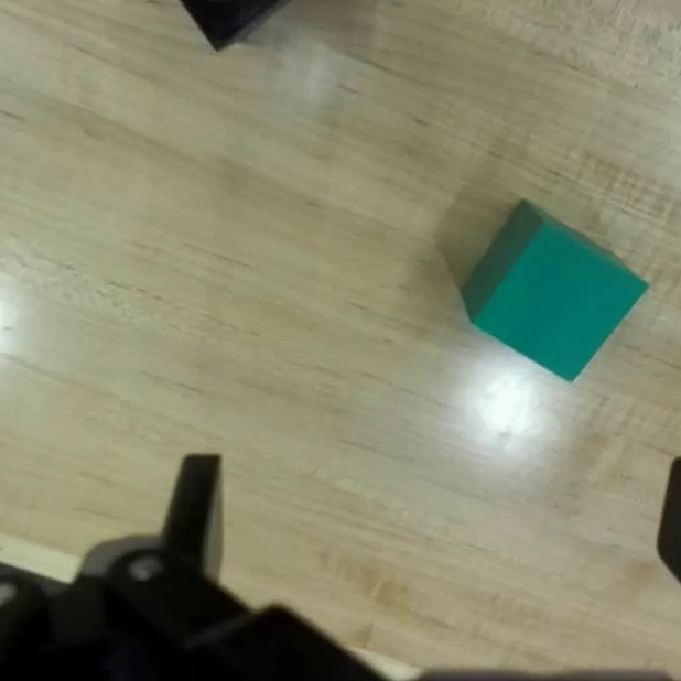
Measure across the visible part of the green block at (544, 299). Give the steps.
Real span: about 4.5 cm
Endpoints: (512, 348), (586, 238)
Apparent span = sqrt((586 - 512)^2 + (348 - 238)^2) = 133 px
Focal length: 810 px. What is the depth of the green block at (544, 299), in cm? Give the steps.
Depth = focal length * real span / apparent span = 810 * 4.5 / 133 = 27.4 cm
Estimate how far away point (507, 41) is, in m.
0.290
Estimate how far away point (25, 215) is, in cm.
32.7
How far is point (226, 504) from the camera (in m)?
0.382
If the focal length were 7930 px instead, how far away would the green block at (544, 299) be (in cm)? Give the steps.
Depth = focal length * real span / apparent span = 7930 * 4.5 / 133 = 268.3 cm
